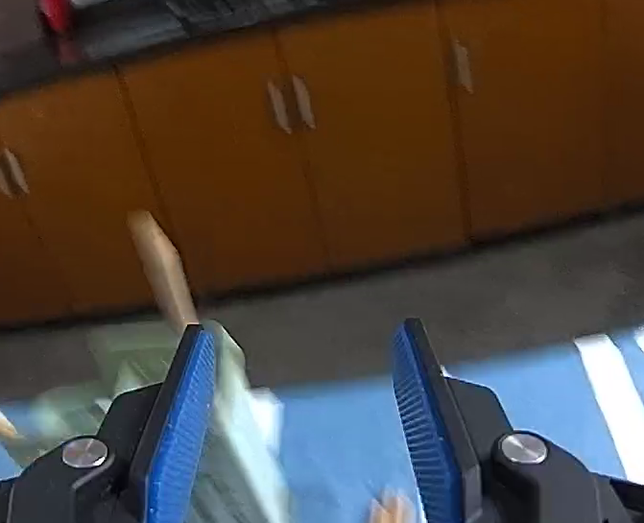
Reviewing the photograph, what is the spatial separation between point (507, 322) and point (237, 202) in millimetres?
735

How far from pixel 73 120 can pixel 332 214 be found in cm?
69.9

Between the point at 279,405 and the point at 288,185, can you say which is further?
the point at 288,185

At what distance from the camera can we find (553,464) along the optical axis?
7.7 cm

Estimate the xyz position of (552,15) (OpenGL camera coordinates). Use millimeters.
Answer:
(557, 571, -1252)

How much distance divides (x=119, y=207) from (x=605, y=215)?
54.70 inches

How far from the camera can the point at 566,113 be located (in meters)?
1.393

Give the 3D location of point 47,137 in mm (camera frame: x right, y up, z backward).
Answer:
(-692, 299, -1357)

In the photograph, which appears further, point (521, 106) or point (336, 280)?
point (336, 280)

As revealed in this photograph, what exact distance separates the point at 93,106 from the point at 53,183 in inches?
9.98

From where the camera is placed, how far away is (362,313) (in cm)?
153.9

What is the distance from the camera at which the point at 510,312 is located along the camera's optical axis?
141.6cm

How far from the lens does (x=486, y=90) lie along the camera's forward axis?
1355 mm

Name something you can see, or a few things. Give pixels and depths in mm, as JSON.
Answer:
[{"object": "pale green perforated holder", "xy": [240, 479], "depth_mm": 293}]

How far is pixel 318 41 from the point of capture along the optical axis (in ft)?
4.180

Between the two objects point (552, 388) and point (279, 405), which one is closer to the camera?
point (552, 388)

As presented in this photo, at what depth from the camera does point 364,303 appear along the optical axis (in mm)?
1572

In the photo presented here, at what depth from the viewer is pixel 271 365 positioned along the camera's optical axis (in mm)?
1444
